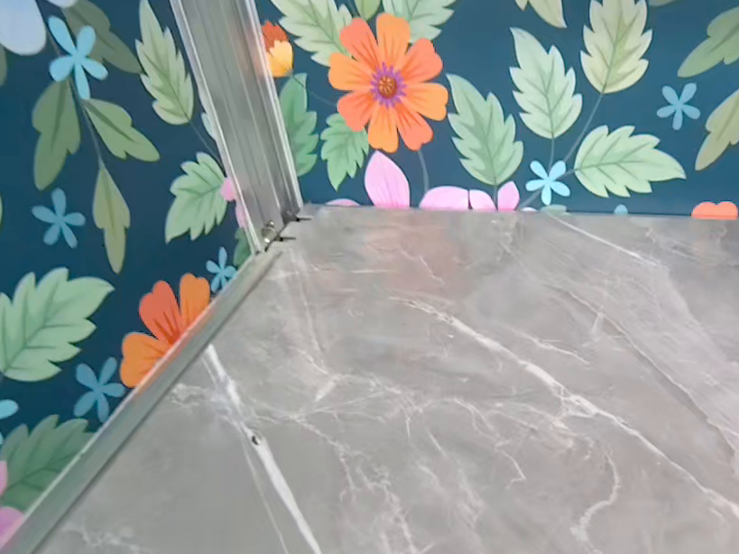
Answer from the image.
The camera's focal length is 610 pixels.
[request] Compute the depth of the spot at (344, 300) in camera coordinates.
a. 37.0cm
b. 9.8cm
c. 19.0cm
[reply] a
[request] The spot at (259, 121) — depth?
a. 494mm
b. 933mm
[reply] a
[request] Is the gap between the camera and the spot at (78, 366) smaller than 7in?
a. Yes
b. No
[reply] b
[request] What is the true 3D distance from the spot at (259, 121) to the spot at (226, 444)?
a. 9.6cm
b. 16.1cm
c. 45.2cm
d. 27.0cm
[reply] d
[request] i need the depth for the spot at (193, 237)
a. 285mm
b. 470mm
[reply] b
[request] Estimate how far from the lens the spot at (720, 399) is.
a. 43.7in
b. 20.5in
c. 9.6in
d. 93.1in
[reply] c
